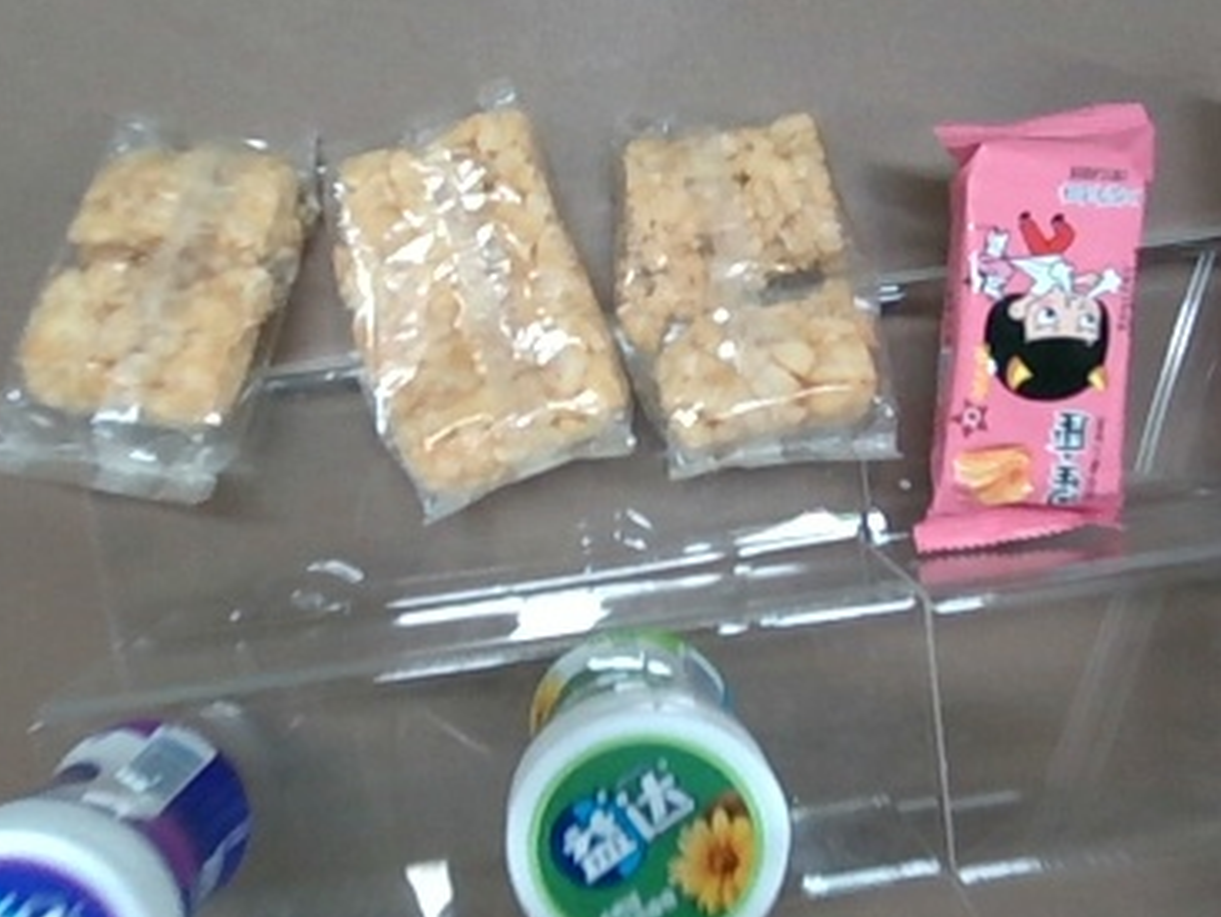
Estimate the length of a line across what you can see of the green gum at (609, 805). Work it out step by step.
Physical span ≈ 5.4 cm
Endpoints: (508, 805), (785, 805)
Span in the image = 785 - 508 = 277 px
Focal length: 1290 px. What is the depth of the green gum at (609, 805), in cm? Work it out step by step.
Distance = focal length * physical span / span in the image = 1290 * 5.4 / 277 = 25.1 cm
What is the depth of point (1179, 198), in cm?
40.3
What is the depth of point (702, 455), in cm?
35.8
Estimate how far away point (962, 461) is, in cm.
34.9
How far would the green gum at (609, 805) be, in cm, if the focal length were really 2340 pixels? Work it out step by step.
Distance = focal length * physical span / span in the image = 2340 * 5.4 / 277 = 45.6 cm
